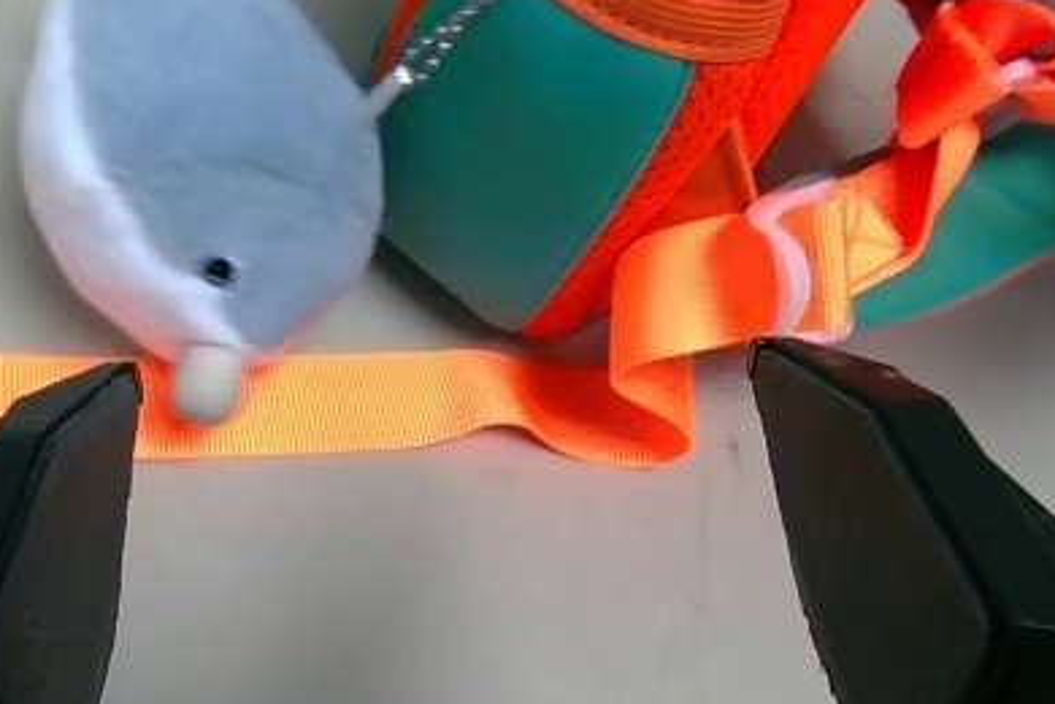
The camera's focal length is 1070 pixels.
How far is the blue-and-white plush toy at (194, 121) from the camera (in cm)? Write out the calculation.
Real size ≈ 6.3 cm
Endpoints: (47, 242), (309, 28)
Apparent size = √((309 - 47)² + (242 - 28)²) = 338 px
Depth = focal length · real size / apparent size = 1070 · 6.3 / 338 = 19.9 cm
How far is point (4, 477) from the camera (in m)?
0.09
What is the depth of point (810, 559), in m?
0.11
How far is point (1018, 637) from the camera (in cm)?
7.4
